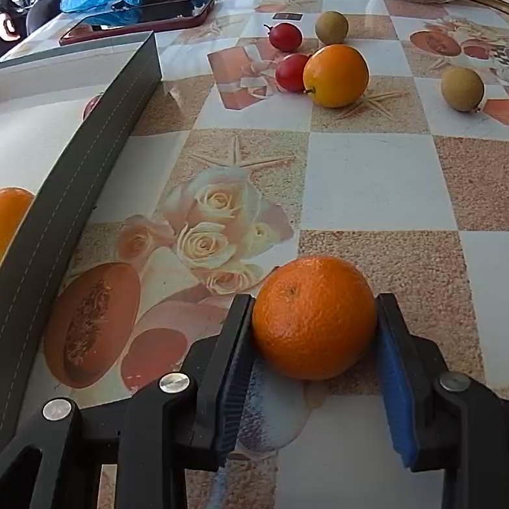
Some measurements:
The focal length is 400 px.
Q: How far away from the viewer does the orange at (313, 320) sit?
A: 0.098 m
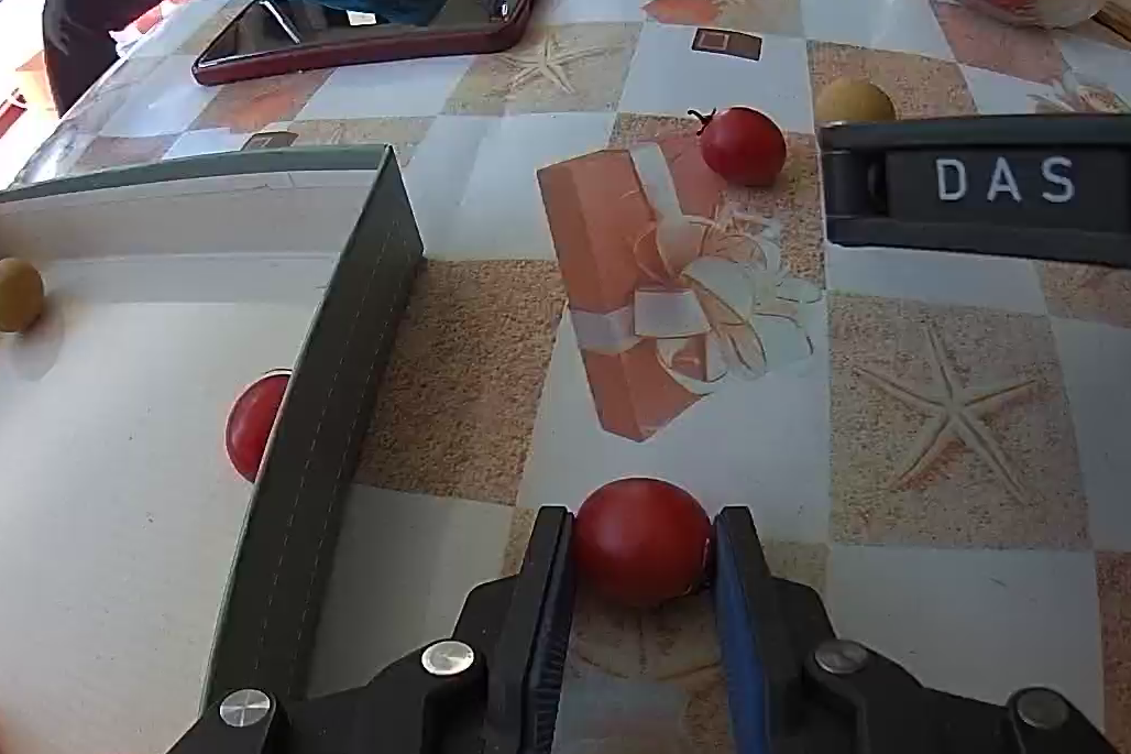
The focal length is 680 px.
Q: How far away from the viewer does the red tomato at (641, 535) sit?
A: 0.107 m
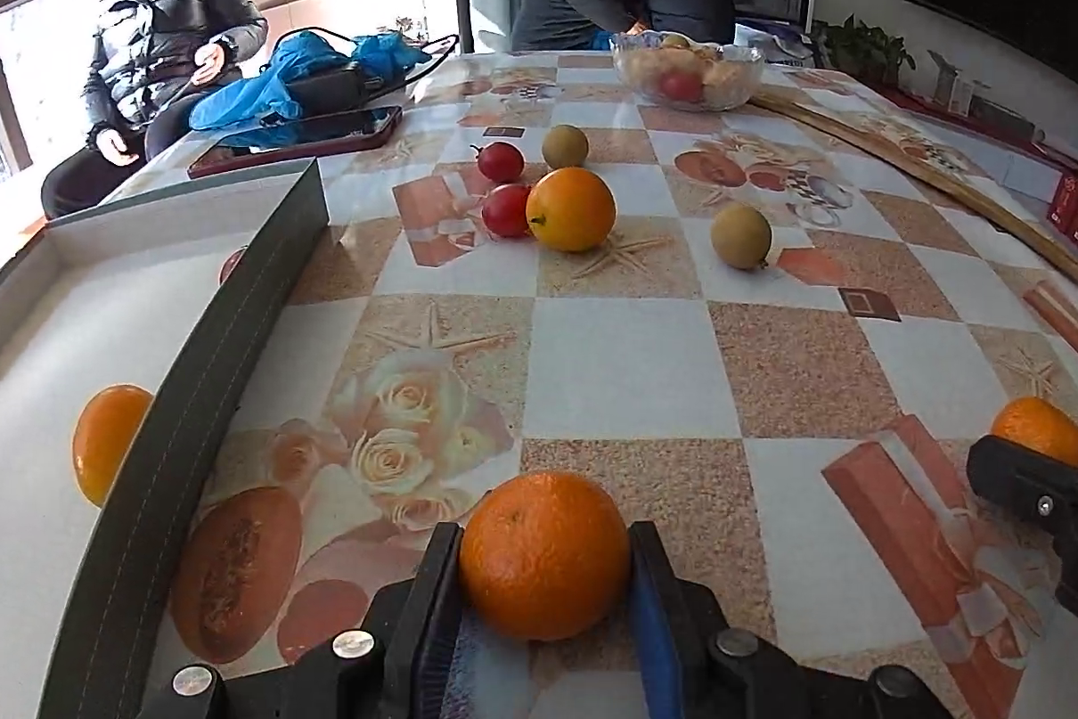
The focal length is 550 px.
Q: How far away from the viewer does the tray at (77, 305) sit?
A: 0.214 m
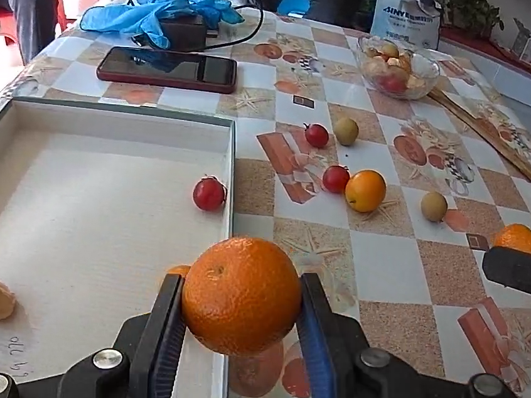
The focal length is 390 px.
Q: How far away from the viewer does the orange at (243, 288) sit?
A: 0.099 m
